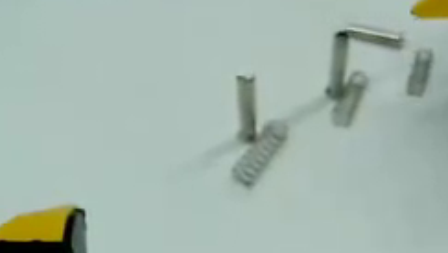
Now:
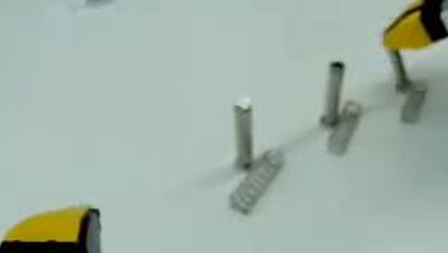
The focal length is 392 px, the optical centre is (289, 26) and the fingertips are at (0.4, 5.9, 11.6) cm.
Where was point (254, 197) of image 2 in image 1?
[257, 170]
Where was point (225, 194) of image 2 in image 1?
[228, 167]
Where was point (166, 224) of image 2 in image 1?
[167, 200]
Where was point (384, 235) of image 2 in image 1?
[389, 211]
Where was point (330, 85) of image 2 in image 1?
[335, 56]
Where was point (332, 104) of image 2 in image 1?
[337, 75]
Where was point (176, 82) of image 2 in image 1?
[178, 54]
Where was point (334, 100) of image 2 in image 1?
[339, 71]
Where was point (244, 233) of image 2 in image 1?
[246, 209]
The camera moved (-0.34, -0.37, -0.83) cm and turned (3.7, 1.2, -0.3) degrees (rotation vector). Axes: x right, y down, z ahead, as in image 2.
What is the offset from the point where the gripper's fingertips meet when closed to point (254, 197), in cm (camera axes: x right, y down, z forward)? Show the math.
In image 1: (257, 170)
Lens distortion: too large to triangulate
Depth ≈ 24.6 cm
Right of the camera ≈ -2.4 cm
Down from the camera ≈ 11.5 cm
From the fingertips = (right, down, depth) − fingertips = (-2.4, 11.5, 24.6) − (0.4, 5.9, 11.6) = (-2.8, 5.6, 13.0) cm
Would closing now pinch that exact spot? no
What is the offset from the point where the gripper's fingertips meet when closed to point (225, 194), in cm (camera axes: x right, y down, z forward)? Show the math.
In image 1: (228, 167)
Lens distortion: too large to triangulate
Depth ≈ 25.0 cm
Right of the camera ≈ -4.4 cm
Down from the camera ≈ 11.6 cm
From the fingertips = (right, down, depth) − fingertips = (-4.4, 11.6, 25.0) − (0.4, 5.9, 11.6) = (-4.8, 5.7, 13.4) cm
Would closing now pinch that exact spot? no
